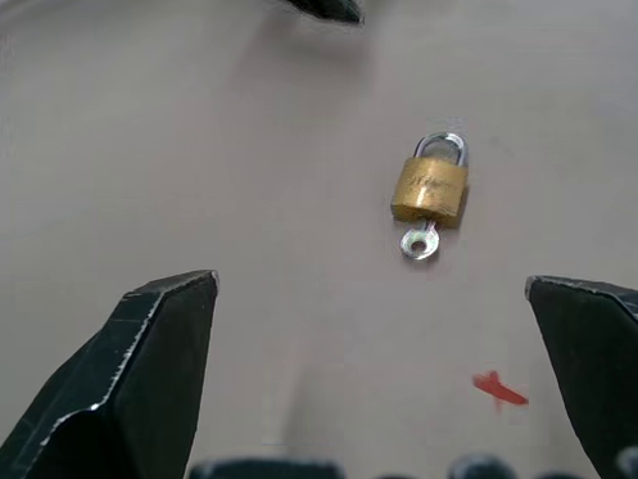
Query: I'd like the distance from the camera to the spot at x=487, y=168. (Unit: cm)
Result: 19.9 cm
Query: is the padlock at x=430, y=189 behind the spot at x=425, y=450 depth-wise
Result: yep
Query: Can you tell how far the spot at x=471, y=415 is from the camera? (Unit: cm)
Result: 14.6 cm
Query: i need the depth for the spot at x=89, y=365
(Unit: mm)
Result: 63 mm
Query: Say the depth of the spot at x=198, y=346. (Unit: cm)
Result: 8.7 cm
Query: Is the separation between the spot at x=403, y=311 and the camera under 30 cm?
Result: yep
